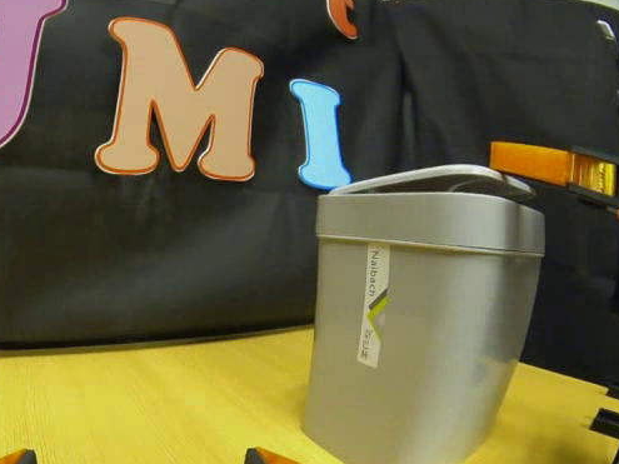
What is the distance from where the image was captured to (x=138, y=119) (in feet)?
1.75

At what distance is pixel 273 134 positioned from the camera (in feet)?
2.37

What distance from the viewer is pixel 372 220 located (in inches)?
13.49

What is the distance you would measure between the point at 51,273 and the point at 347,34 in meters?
0.87

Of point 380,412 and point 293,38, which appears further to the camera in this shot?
point 293,38

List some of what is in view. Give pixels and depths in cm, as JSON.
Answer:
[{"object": "grey garbage bin", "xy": [418, 332], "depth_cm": 30.9}, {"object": "wooden desktop", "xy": [120, 413], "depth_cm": 35.6}]

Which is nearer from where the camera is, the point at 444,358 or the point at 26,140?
the point at 444,358

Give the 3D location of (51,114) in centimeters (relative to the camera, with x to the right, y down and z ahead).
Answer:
(-32.3, -19.8, 44.0)

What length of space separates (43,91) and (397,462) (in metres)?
0.64

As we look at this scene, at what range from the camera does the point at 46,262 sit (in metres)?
0.46

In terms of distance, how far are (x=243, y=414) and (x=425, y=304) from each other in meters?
0.26

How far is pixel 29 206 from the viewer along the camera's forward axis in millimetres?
437

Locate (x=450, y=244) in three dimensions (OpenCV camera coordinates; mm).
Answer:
(108, 6, 288)

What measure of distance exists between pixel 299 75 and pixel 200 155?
0.31 meters

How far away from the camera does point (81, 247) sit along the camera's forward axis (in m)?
0.50

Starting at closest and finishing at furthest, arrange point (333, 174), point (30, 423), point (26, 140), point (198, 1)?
point (30, 423)
point (26, 140)
point (198, 1)
point (333, 174)

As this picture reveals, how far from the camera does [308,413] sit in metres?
0.40

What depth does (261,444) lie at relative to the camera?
0.35 meters
